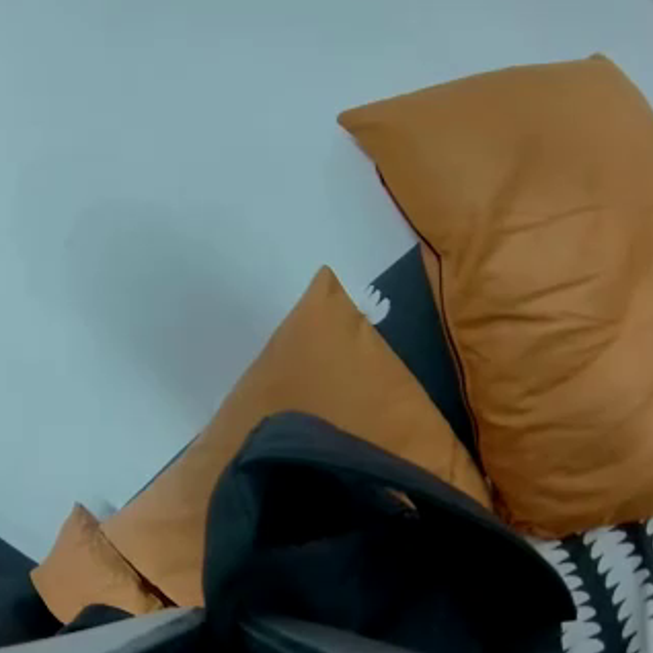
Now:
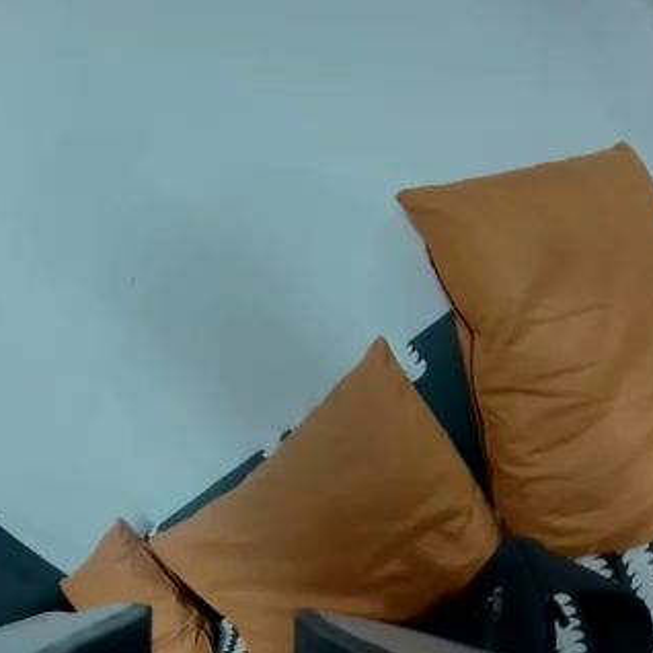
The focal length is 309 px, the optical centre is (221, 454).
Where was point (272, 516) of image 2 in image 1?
[210, 485]
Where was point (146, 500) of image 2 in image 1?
[109, 486]
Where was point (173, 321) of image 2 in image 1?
[109, 281]
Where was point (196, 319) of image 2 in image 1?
[132, 276]
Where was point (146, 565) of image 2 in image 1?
[106, 551]
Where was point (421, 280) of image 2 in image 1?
[382, 216]
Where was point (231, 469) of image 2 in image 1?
[187, 442]
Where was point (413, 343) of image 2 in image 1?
[375, 284]
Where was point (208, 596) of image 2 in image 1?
[160, 582]
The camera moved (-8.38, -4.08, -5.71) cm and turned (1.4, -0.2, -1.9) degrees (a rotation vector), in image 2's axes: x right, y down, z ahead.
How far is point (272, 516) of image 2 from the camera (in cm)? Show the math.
Match in image 1: (210, 485)
Lens distortion: small
Without the rotation = (210, 485) rotated by (-1.4, 0.2, 1.9) degrees = (210, 492)
Shift in x = 210 − 272 = -62 px
Pixels from centre = 210 − 221 = -11 px
Depth = (focal length × move right − pixels from centre × move ahead) ÷ shift = (309 × (-8.38) − (-11) × (-5.71)) ÷ (-62) = (-2589.42 − 62.81) ÷ (-62) = -2652.23 ÷ (-62) = 42.8 cm
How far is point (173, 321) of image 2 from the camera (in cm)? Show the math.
Match in image 1: (109, 281)
Lens distortion: too large to triangulate
Estimated depth ≈ 50.2 cm
